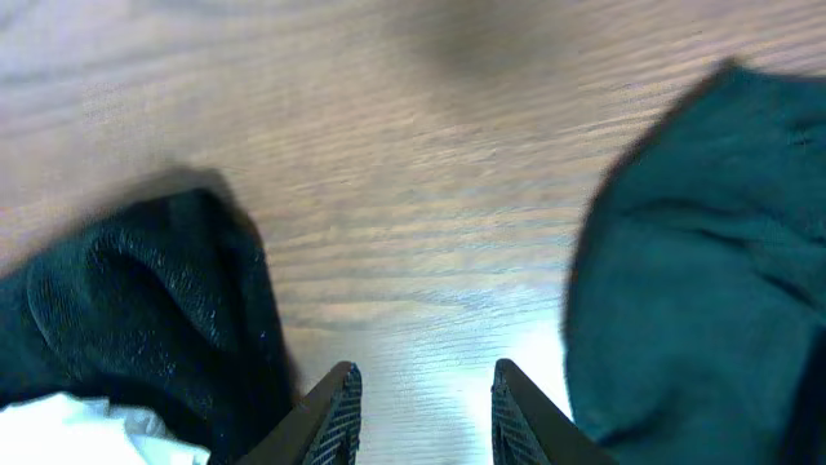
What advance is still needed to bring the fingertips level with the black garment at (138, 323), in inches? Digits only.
4.6

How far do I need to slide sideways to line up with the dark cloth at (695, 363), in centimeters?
15.8 right

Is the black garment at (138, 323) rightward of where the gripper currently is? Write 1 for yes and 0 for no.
0

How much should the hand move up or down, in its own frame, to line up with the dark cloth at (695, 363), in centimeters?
9.7 down

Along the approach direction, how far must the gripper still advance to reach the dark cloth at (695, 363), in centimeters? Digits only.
10.7

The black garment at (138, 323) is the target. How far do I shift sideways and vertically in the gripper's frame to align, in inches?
6.1 left, 3.0 down

